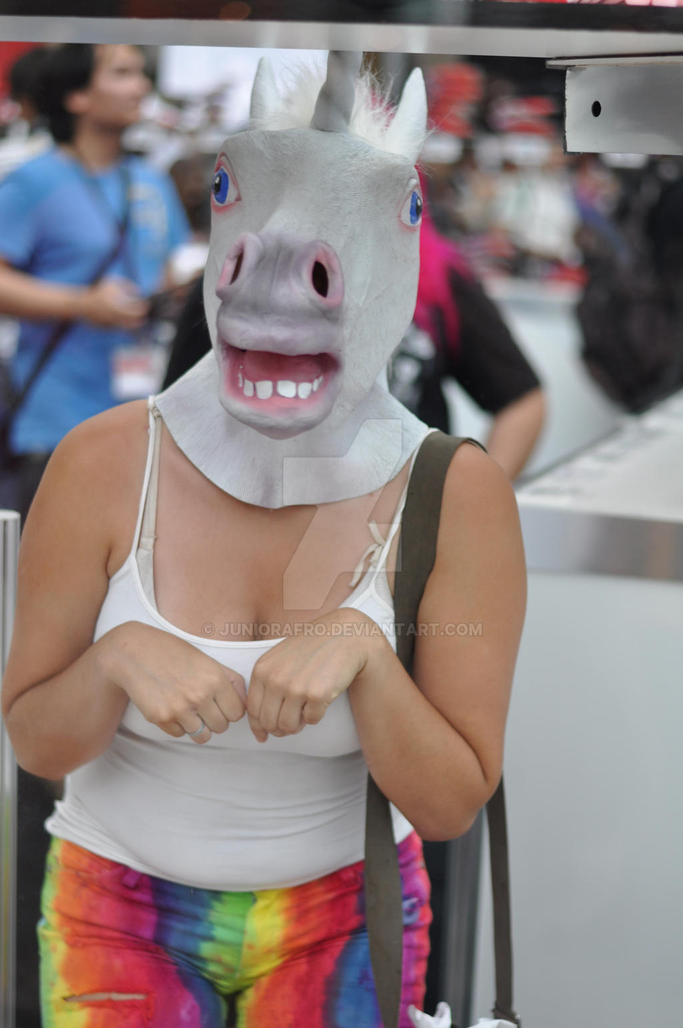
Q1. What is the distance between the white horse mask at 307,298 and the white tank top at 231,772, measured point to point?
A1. 0.45 m

